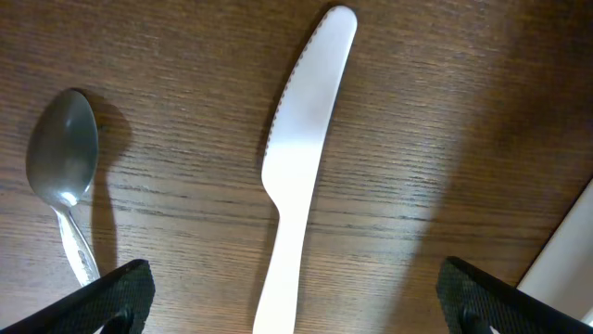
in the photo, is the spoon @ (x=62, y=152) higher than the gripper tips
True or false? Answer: True.
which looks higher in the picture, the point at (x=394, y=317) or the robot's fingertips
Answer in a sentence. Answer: In the picture, the robot's fingertips appear higher than the point at (x=394, y=317).
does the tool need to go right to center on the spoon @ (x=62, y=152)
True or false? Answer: false
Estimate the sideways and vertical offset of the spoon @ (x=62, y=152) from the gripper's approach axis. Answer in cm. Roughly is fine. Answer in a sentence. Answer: The in-plane displacement from the gripper axis to the spoon @ (x=62, y=152) amounts to 8 centimeters to the left and 3 centimeters up.
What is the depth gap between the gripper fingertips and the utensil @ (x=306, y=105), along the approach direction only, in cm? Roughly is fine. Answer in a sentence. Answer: Moving straight along its axis, the tool tip reaches the level of the utensil @ (x=306, y=105) after 4 centimeters.
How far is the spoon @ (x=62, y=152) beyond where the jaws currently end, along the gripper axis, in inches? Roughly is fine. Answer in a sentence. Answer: Projected onto the approach axis, the distance from the fingertips to the spoon @ (x=62, y=152) comes to 1 inch.
